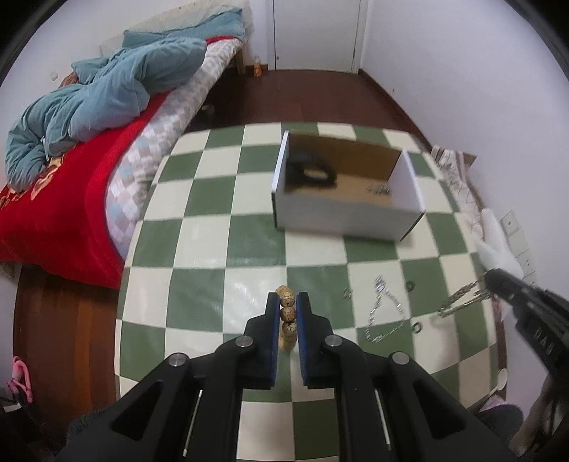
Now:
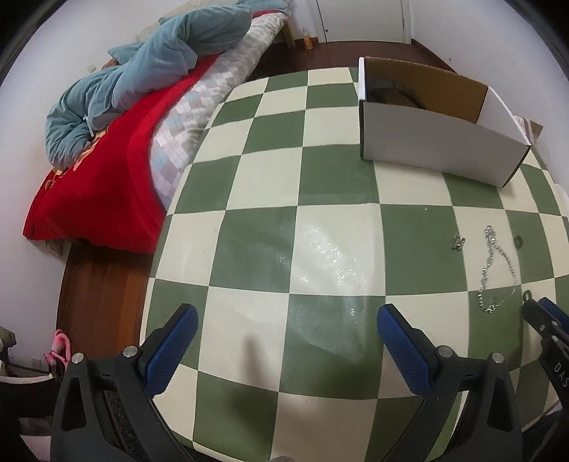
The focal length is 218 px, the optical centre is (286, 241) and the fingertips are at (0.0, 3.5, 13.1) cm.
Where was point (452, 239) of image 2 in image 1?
[343, 291]
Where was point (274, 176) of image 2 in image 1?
[208, 241]
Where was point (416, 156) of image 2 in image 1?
[319, 226]
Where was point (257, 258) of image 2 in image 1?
[198, 307]
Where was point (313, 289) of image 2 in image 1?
[238, 330]
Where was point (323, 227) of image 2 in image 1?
[244, 285]
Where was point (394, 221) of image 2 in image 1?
[297, 279]
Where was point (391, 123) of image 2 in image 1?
[297, 206]
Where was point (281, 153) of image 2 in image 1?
[214, 219]
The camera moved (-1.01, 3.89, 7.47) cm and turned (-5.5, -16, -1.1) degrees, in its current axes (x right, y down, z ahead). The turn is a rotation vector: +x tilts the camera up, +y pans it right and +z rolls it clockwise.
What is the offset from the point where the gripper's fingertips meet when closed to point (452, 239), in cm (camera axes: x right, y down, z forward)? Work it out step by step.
Match in image 1: (343, 291)
Lens distortion: too large to triangulate
Depth by eye: about 14.9 cm
Right of the camera: about 14.4 cm
Down from the camera: about -0.1 cm
Offset = (right, down, depth) - fingertips = (14.4, -0.1, 14.9) - (0.0, 3.5, 13.1) = (14.4, -3.6, 1.8) cm
Would the fingertips close on that exact spot? no
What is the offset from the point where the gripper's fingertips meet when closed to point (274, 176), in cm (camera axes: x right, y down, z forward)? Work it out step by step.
Match in image 1: (208, 241)
Lens distortion: small
Corrected for the turn = (208, 241) rotated by (5.5, 16, 1.1) degrees = (272, 220)
Parallax in y = 220 - 176 = 44 px
Pixels from centre = 220 - 241 = -21 px
Depth = (focal length * move down - pixels from centre * move ahead) / parallax = (218 * 3.89 - (-21) * 7.47) / 44 = (848.02 - (-156.87)) / 44 = 1004.89 / 44 = 22.8 cm
Right of the camera = (x - centre x) * depth / focal length = (274 - 286) * 22.8 / 218 = -1.3 cm
Down from the camera = (y - centre y) * depth / focal length = (176 - 241) * 22.8 / 218 = -6.8 cm
Offset = (right, down, depth) - fingertips = (-1.3, -6.8, 22.8) - (0.0, 3.5, 13.1) = (-1.3, -10.3, 9.7) cm
Would the fingertips close on that exact spot? no
